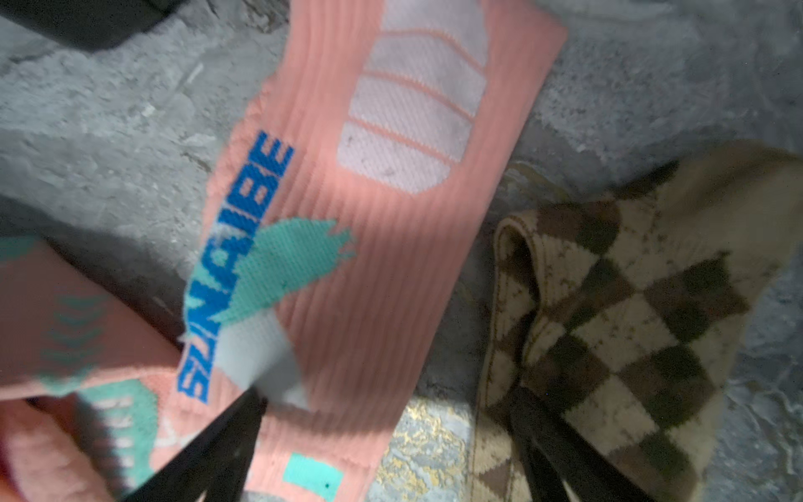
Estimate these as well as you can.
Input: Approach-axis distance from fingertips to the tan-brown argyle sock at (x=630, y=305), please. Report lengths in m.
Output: 0.020 m
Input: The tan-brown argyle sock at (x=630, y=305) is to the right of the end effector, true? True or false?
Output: true
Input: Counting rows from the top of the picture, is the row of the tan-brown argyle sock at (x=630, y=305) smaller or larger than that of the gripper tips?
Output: smaller
